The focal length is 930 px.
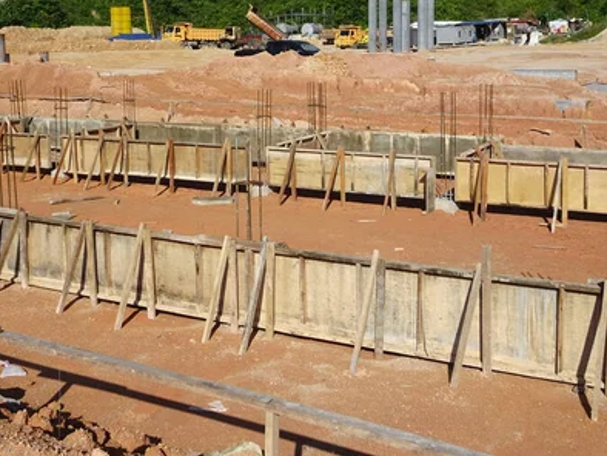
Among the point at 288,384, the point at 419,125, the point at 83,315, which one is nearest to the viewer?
the point at 288,384

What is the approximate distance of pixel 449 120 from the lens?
22381 millimetres

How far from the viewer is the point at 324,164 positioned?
16347mm

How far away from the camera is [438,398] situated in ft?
27.6

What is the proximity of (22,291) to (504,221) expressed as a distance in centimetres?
755

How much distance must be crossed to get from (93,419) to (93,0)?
207 ft

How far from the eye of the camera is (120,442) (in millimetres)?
6957

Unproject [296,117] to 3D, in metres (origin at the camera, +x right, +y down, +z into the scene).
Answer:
(-0.18, -2.93, 24.53)

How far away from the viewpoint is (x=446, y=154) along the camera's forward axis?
17673mm

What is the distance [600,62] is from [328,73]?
959 cm

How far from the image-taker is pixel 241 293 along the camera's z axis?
33.0ft

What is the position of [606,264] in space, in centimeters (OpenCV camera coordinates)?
(393, 46, 1236)

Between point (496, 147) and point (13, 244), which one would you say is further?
point (496, 147)

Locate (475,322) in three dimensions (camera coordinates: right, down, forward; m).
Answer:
(1.62, 0.89, 8.93)

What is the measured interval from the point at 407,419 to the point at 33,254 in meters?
5.84

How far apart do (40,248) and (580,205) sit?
8214 millimetres

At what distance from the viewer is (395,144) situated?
60.2 ft

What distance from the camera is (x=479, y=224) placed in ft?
48.2

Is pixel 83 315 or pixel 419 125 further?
pixel 419 125

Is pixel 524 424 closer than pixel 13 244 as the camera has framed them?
Yes

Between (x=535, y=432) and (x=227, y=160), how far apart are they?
33.7 ft

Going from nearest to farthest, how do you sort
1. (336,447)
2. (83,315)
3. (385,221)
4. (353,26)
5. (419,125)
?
(336,447)
(83,315)
(385,221)
(419,125)
(353,26)

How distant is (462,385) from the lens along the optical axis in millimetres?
8648
